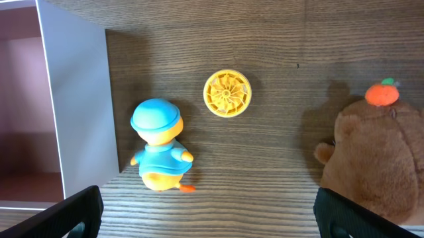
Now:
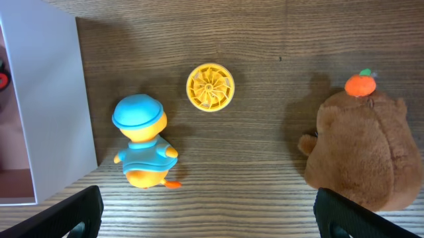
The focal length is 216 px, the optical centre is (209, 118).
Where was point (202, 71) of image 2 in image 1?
[219, 77]
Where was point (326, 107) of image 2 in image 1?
[345, 116]
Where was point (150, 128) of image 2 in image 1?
[167, 132]
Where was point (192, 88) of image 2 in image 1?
[209, 94]
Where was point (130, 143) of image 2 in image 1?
[147, 146]
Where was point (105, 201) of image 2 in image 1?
[120, 202]
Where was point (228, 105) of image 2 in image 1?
[244, 111]
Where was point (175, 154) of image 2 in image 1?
[191, 158]
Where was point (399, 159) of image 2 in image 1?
[423, 172]
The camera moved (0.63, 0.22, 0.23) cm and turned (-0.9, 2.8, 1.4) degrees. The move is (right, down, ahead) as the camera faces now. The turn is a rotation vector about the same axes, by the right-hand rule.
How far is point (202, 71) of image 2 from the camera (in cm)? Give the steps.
In image 1: (219, 77)
Lens distortion: small
With the camera's turn undone = (219, 77) rotated by (0.9, -2.8, -1.4) degrees = (207, 73)
Shift in x = 207 - 202 = 5 px, too small to triangulate
Depth ~ 22.9 cm
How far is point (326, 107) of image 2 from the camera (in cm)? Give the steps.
In image 1: (345, 116)
Lens distortion: small
With the camera's turn undone = (345, 116) rotated by (0.9, -2.8, -1.4) degrees = (331, 110)
Shift in x = 331 - 326 = 5 px, too small to triangulate
Depth ~ 21.0 cm
